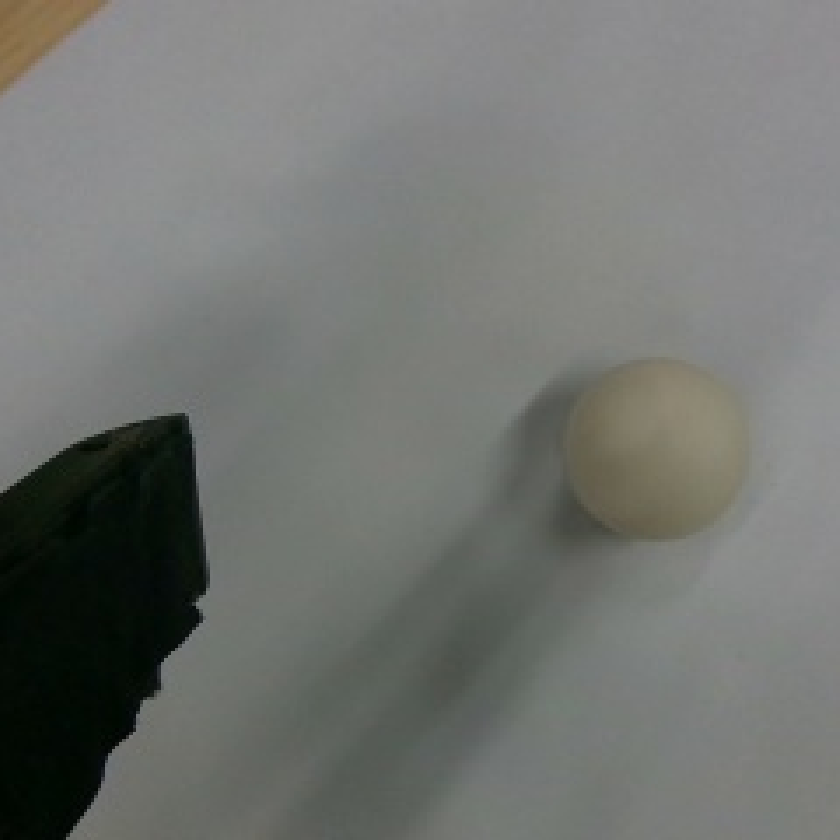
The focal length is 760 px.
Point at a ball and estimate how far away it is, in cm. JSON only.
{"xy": [656, 449], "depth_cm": 15.1}
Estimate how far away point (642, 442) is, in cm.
15.1
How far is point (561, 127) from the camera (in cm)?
20.6
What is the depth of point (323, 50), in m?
0.21
